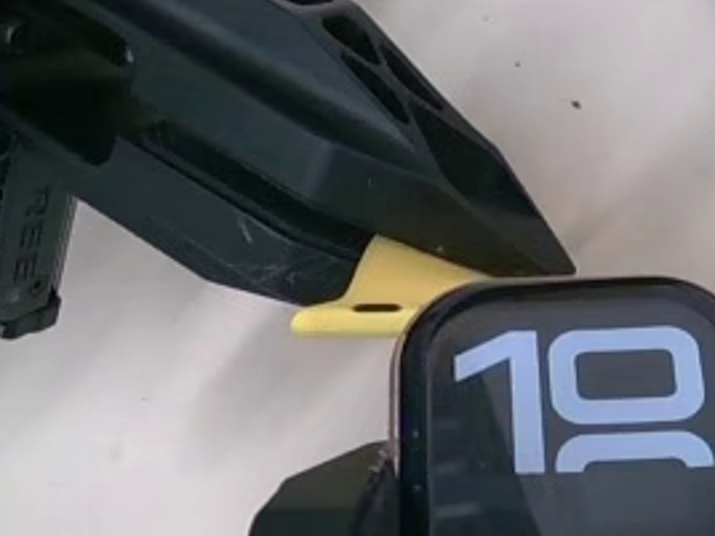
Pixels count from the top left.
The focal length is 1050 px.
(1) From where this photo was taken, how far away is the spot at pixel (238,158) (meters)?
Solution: 0.12 meters
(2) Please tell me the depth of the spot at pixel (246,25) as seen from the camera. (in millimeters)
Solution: 117 millimeters
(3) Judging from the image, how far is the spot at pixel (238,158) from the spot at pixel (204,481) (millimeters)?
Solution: 100 millimeters
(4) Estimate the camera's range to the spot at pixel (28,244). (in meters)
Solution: 0.17 meters
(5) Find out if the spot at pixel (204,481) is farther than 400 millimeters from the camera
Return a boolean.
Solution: false
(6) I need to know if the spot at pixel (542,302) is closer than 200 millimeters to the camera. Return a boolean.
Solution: true
